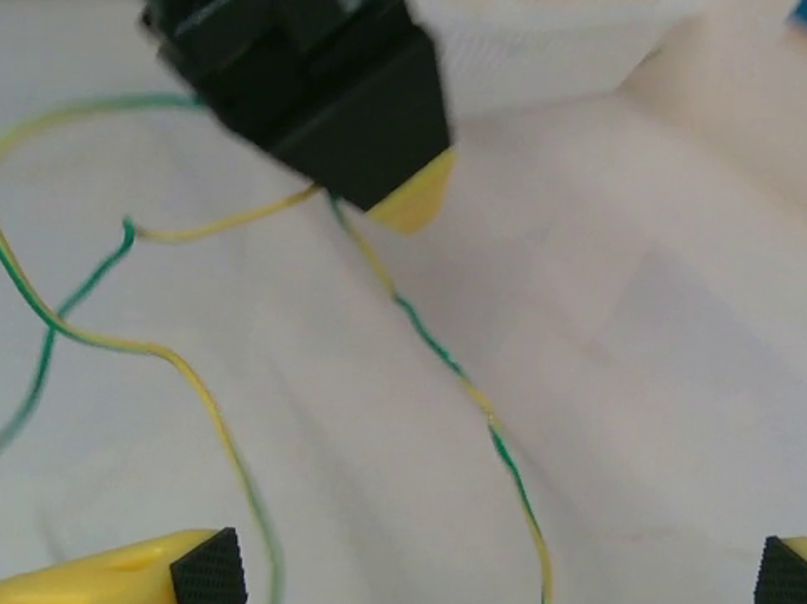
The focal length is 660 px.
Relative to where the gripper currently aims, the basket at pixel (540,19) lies 1.1 inches to the right and 2.5 inches up.
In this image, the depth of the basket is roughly 17.6 inches.
